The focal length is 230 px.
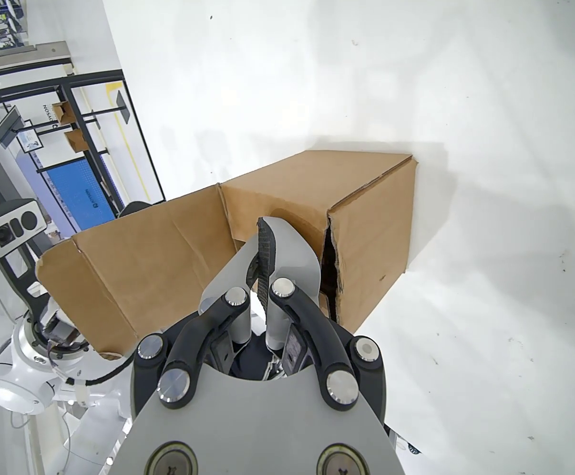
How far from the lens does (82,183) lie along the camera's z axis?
3.375 metres

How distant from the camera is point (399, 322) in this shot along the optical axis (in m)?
0.197

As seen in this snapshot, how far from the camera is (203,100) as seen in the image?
0.236 meters

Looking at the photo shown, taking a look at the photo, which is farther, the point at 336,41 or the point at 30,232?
the point at 30,232

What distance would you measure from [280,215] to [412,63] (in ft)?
0.330

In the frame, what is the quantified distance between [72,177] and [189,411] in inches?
189.63

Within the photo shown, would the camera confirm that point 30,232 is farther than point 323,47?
Yes

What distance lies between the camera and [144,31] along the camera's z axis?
0.804 feet

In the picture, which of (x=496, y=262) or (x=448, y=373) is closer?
(x=496, y=262)

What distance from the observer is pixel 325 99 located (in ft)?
0.489

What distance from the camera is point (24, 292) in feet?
0.632

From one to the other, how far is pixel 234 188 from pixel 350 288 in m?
0.083

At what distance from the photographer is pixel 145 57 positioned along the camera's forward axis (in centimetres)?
27.0

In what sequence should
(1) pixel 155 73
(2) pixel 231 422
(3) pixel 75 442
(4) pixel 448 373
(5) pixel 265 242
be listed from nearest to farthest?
1. (2) pixel 231 422
2. (5) pixel 265 242
3. (4) pixel 448 373
4. (1) pixel 155 73
5. (3) pixel 75 442

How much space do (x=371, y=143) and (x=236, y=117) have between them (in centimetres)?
13.7

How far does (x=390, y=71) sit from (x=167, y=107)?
0.296 metres

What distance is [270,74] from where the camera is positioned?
0.167 metres

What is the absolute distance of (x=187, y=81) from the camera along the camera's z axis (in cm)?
23.8

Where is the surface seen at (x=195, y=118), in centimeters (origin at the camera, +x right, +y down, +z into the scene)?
(-11.2, -14.1, 26.2)

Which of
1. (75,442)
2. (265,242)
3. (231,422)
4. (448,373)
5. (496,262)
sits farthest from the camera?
(75,442)

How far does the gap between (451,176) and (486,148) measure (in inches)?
0.77

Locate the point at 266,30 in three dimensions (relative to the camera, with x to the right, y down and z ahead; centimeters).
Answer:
(-1.5, -14.5, 15.1)

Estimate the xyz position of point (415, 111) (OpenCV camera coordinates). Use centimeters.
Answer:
(6.6, -6.5, 12.0)
